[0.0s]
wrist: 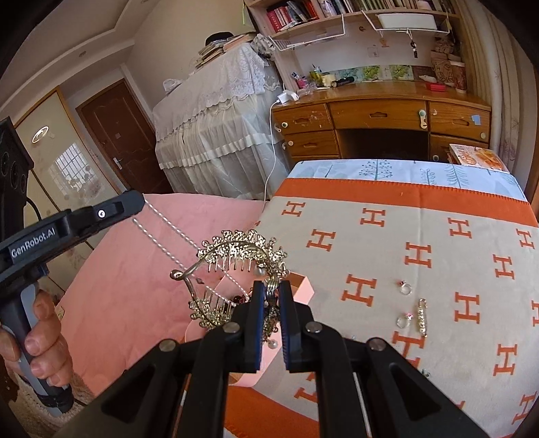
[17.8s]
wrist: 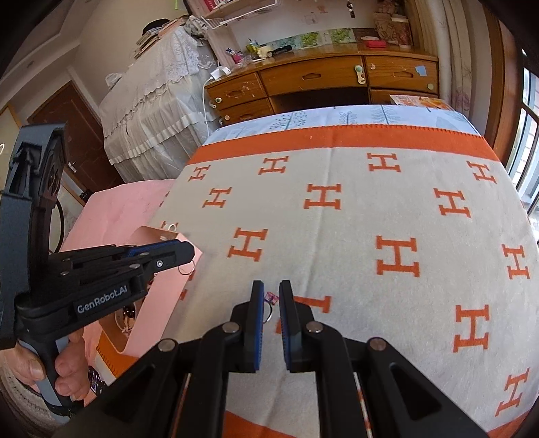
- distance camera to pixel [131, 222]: 27.2 inches
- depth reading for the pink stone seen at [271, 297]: 7.9 inches
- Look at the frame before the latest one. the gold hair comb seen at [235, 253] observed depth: 5.4 inches
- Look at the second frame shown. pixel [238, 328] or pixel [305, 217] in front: pixel [238, 328]
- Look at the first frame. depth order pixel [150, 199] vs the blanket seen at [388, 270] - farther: pixel [150, 199]
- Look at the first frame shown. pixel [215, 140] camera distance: 54.0 inches
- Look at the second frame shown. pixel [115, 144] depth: 59.5 inches
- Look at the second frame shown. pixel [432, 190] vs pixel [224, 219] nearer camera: pixel [432, 190]
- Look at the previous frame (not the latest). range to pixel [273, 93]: 46.4 inches
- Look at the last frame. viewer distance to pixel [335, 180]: 10.5 inches
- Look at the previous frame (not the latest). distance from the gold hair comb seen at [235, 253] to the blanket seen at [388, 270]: 9.6 inches
